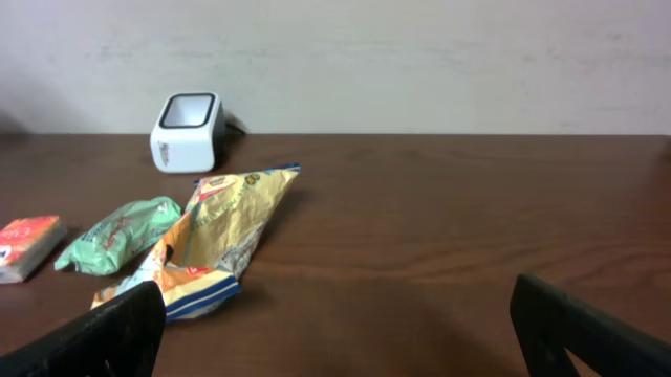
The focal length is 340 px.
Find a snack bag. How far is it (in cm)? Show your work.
Position in the image: (217, 225)
Endpoints: (179, 220), (239, 275)
Apparent size = sqrt((239 - 179)**2 + (275 - 220)**2) = 81 px
Real size ~ 7.6 cm
Depth = focal length * real size / apparent size = 340 * 7.6 / 81 = 31.9 cm
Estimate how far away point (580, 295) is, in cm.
29.0
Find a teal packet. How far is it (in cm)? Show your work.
Position in the image: (129, 230)
Endpoints: (103, 219), (131, 256)
Apparent size = sqrt((131 - 103)**2 + (256 - 219)**2) = 46 px
Real size ~ 4.7 cm
Depth = focal length * real size / apparent size = 340 * 4.7 / 46 = 34.7 cm
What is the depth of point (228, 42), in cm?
54.5
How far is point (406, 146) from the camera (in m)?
0.554
